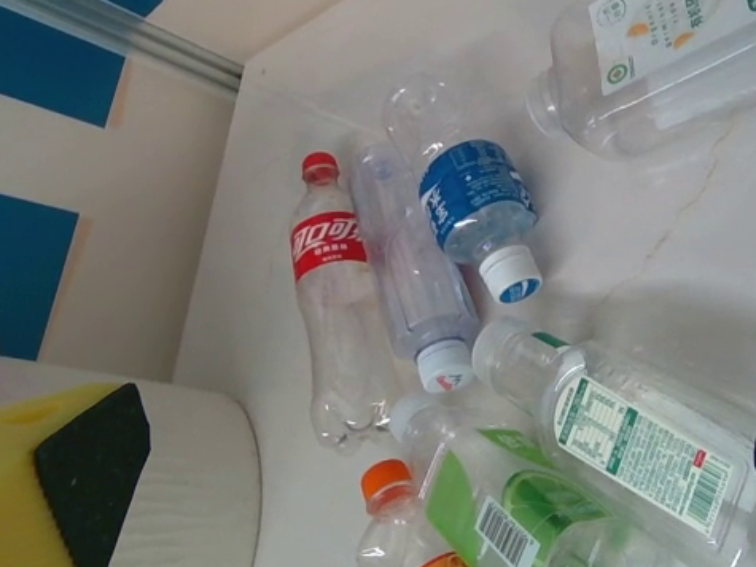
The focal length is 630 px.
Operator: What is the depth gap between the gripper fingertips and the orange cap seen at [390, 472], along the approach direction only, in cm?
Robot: 18.7
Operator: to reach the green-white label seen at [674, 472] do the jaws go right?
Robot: yes
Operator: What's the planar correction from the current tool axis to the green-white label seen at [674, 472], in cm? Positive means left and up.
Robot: [-8.1, -11.8]
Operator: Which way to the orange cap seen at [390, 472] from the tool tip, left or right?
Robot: left
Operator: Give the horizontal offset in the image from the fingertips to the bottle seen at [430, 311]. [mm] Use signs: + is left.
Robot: +11
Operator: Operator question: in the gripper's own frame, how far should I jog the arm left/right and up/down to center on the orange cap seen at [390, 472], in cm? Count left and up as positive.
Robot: [+3.4, -24.2]
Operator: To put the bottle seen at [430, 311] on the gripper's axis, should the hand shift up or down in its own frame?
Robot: down
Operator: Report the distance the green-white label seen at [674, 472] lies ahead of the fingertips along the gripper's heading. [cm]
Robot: 8.6
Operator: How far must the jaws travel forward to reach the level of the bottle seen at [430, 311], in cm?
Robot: 23.1
